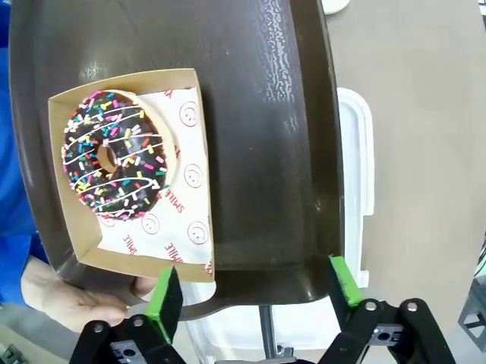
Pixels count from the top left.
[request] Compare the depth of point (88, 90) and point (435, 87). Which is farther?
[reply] point (435, 87)
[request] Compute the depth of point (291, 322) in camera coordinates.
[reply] 18.3 inches
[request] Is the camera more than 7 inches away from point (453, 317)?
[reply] yes
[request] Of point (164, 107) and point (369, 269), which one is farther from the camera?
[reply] point (369, 269)
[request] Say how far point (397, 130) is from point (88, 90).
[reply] 15.1 inches
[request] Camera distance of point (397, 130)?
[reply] 13.8 inches
